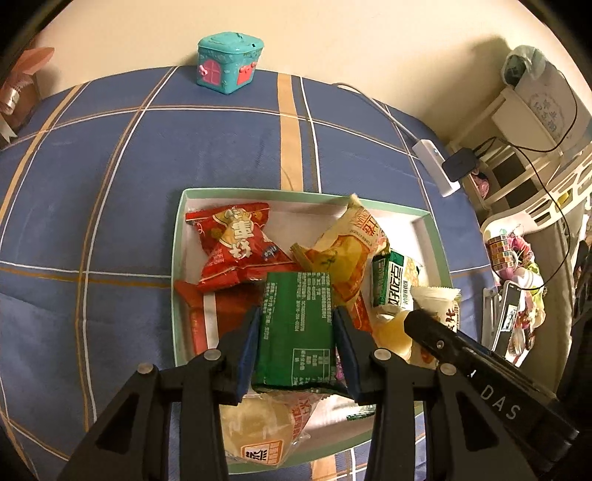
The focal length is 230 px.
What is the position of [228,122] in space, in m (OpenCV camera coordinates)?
(-0.084, -0.166, 0.242)

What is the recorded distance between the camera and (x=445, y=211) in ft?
1.082

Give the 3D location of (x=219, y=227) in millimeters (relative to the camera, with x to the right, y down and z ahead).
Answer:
(-57, -20, 166)

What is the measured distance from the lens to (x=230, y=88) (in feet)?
0.842

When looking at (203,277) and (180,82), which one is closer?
(203,277)

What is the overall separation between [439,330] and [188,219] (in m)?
0.201

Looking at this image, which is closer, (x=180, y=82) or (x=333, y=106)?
(x=180, y=82)

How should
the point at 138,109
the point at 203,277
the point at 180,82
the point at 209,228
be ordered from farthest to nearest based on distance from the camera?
the point at 180,82 > the point at 138,109 > the point at 209,228 > the point at 203,277

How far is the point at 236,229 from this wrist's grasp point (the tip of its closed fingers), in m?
0.068

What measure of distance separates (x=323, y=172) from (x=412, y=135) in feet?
0.886

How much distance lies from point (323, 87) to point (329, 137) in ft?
0.546

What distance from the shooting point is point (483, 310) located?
28.8 cm

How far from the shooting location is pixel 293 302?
0.389 ft

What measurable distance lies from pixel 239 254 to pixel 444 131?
2.169 feet

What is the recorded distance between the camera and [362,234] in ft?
0.563

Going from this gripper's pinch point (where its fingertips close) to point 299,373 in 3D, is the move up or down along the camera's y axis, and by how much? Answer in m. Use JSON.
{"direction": "down", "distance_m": 0.019}

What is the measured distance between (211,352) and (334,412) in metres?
0.158

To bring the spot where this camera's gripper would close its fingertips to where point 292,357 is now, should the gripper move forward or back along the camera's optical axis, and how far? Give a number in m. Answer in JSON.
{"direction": "back", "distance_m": 0.033}

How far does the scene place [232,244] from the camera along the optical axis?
146 millimetres

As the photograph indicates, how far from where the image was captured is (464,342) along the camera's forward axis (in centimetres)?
8.8

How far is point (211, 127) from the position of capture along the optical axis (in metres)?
0.232

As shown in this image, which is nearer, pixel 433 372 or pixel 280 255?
pixel 433 372

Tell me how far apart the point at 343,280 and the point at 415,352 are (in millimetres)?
81

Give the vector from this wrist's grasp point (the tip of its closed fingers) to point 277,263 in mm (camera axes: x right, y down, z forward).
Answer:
(-12, -28, 24)

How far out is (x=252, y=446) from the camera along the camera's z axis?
0.096 metres

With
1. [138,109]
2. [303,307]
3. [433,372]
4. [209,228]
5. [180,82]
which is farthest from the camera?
[180,82]

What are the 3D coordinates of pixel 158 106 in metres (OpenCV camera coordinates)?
(-0.186, -0.201, 0.220)
